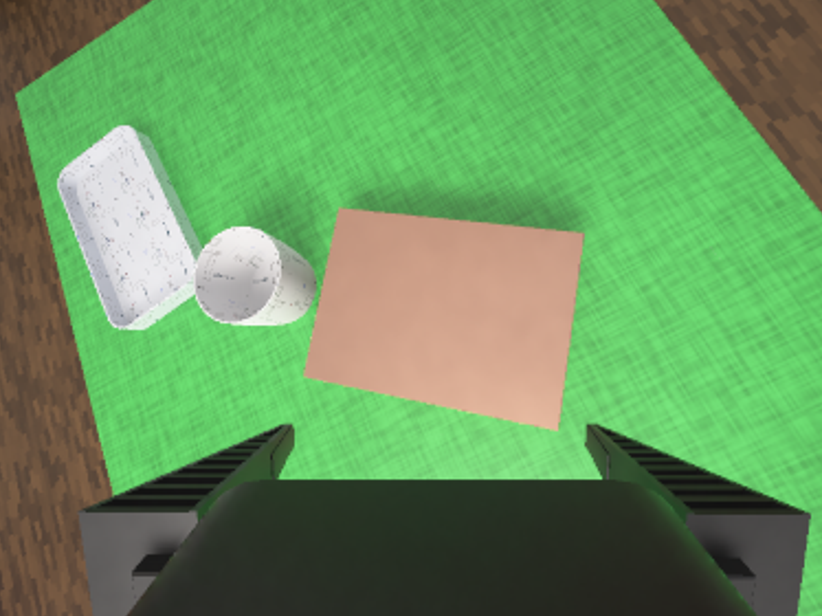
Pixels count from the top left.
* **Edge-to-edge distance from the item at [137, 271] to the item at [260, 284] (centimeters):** 4.9 centimeters
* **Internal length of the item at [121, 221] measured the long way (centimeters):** 21.5 centimeters
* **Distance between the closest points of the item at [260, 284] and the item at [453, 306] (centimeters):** 2.4 centimeters
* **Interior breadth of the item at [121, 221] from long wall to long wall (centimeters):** 11.0 centimeters
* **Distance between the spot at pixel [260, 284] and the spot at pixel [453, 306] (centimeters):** 21.3 centimeters
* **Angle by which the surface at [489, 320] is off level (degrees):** 0°
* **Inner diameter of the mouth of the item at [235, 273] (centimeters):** 8.2 centimeters
